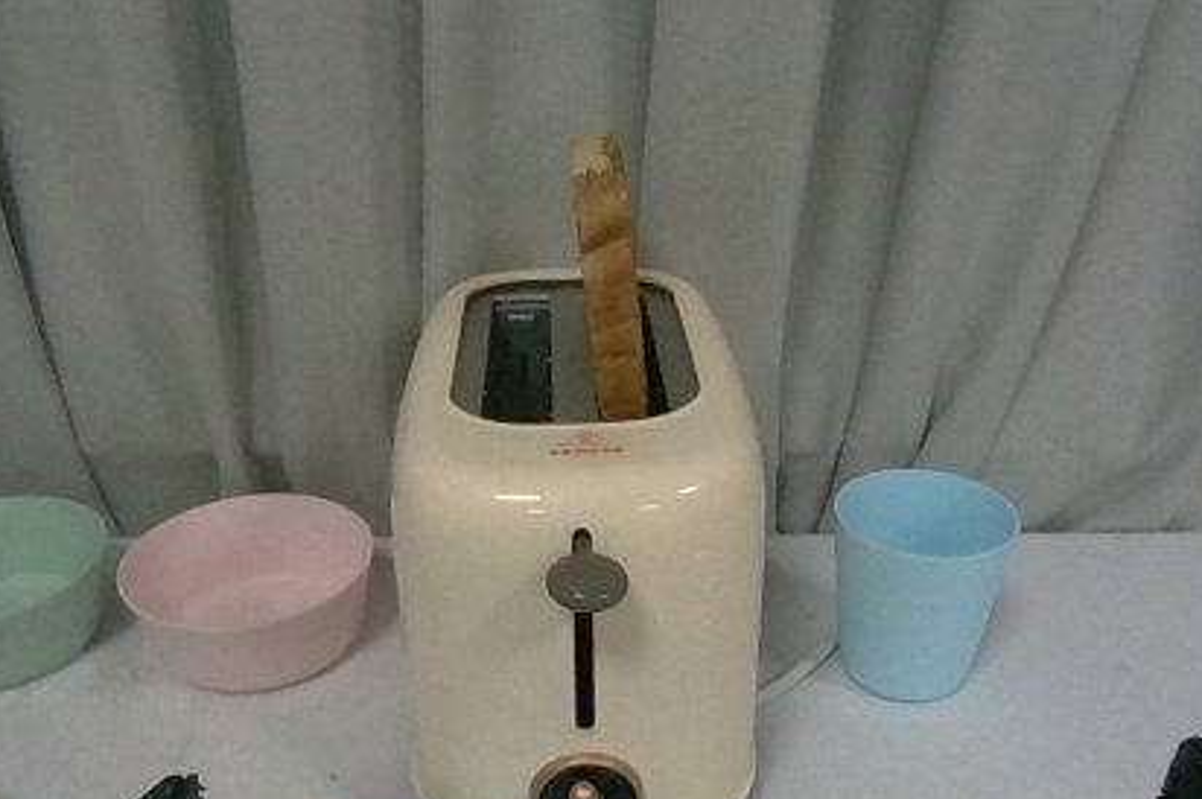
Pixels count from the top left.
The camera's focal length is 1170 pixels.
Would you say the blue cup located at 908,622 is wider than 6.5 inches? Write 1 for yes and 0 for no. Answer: 0
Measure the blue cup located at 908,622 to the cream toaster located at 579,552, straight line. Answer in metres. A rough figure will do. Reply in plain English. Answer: The 3D distance between the blue cup located at 908,622 and the cream toaster located at 579,552 comes to 0.20 metres.
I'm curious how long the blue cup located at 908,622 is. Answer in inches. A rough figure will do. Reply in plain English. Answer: A ruler laid along the blue cup located at 908,622 would read about 4 inches.
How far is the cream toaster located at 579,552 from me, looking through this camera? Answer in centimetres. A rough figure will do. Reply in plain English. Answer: Along the camera's viewing axis, the cream toaster located at 579,552 is 35 centimetres out.
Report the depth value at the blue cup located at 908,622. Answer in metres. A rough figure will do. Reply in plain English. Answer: Measured from the camera, the blue cup located at 908,622 is 0.48 metres away.
